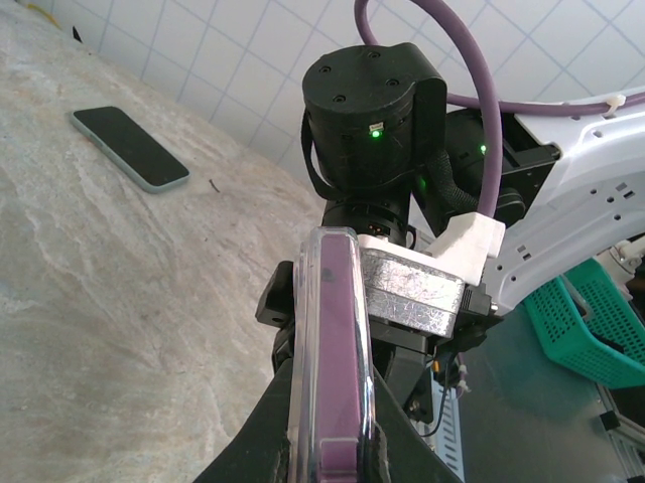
So how far away from us is the spot at pixel (249,345) in this picture?
Answer: approx. 42.0 cm
So how far away from us is the spot at pixel (543,406) in this picture?
Answer: approx. 64.5 cm
So how far away from us is the spot at pixel (246,137) in this picture?
Answer: approx. 73.1 cm
So how far away from us is the spot at pixel (378,293) in this picture?
Answer: approx. 15.3 cm
So how far away from us is the spot at pixel (615,115) in this picture?
Answer: approx. 27.4 cm
So how far away from us is the spot at pixel (147,40) in this picture?
Answer: approx. 65.1 cm
How far back from the lens is the spot at pixel (355,204)?
Answer: approx. 23.9 cm
